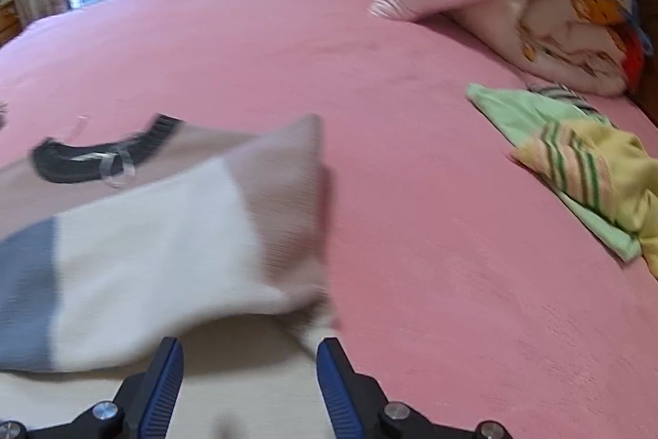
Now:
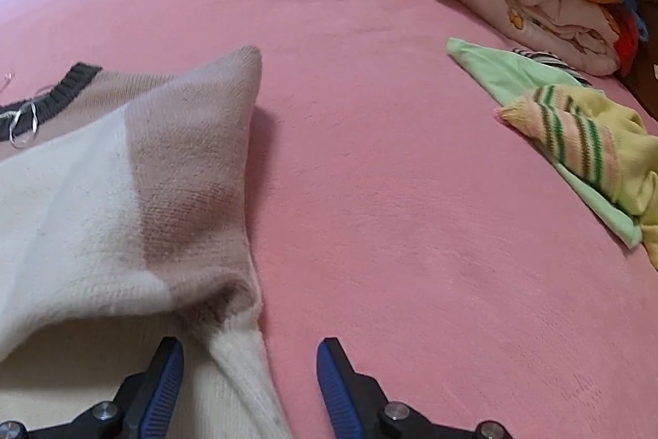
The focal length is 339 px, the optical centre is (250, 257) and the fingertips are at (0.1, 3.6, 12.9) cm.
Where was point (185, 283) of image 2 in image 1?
[294, 295]
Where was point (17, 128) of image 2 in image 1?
[111, 169]
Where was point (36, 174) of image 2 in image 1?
[146, 211]
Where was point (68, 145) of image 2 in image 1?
[171, 189]
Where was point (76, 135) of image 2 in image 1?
[176, 181]
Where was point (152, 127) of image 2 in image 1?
[256, 184]
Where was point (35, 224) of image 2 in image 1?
[157, 251]
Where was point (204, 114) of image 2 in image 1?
[292, 174]
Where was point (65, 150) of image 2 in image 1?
[169, 193]
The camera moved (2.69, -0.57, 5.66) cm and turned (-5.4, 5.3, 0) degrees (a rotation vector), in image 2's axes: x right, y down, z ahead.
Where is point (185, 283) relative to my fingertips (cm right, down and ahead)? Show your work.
Match in image 1: (294, 295)
Lens distortion: small
Without the rotation = (294, 295) rotated by (5.4, -5.3, 0) degrees = (262, 263)
Shift in x = 262 - 185 = 77 px
Pixels from centre = 262 - 250 = 12 px
Depth = (focal length × move right - pixels from centre × move ahead) / shift = (339 × 2.69 - 12 × 5.66) / 77 = (911.91 - 67.92) / 77 = 843.99 / 77 = 11.0 cm
Right of the camera = (x - centre x) × depth / focal length = (185 - 250) × 11.0 / 339 = -2.1 cm
Down from the camera = (y - centre y) × depth / focal length = (283 - 257) × 11.0 / 339 = 0.8 cm
Offset = (right, down, depth) - fingertips = (-2.1, 0.8, 11.0) - (0.1, 3.6, 12.9) = (-2.2, -2.8, -1.9) cm
Between the fingers? no
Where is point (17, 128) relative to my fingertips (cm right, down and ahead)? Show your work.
Match in image 1: (111, 169)
Lens distortion: too large to triangulate
Depth by eye ≈ 19.9 cm
Right of the camera ≈ -17.7 cm
Down from the camera ≈ -9.7 cm
Offset = (right, down, depth) - fingertips = (-17.7, -9.7, 19.9) - (0.1, 3.6, 12.9) = (-17.8, -13.3, 7.0) cm
Between the fingers? no
